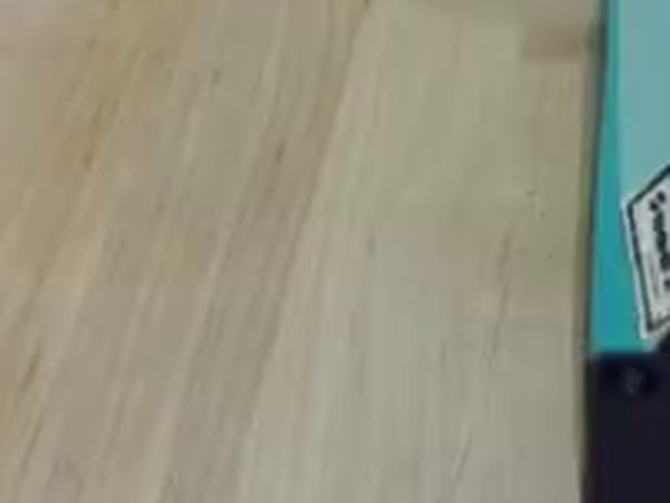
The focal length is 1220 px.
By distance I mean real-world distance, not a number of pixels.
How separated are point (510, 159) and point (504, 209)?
0.016 metres

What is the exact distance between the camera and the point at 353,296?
294 mm

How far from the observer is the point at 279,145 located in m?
0.321

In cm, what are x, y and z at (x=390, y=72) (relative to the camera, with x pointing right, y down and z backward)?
(1.5, -4.8, -33.1)

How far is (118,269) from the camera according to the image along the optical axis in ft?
1.003

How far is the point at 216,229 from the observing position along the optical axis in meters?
0.309

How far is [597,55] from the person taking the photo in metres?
0.327

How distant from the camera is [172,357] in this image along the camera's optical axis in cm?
29.2

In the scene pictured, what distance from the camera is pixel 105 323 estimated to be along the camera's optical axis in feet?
0.978

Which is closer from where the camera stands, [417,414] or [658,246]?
[658,246]

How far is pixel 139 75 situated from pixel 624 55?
0.443 ft

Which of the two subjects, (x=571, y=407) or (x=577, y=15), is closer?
(x=571, y=407)

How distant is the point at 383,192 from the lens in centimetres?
31.0

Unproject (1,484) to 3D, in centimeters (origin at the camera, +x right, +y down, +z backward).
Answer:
(-6.9, 4.9, -28.0)

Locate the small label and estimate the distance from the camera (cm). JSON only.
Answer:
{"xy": [664, 246], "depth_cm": 23.1}

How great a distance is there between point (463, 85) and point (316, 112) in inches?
1.56

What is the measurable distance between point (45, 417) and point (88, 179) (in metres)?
0.065

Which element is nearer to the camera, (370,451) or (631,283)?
(631,283)
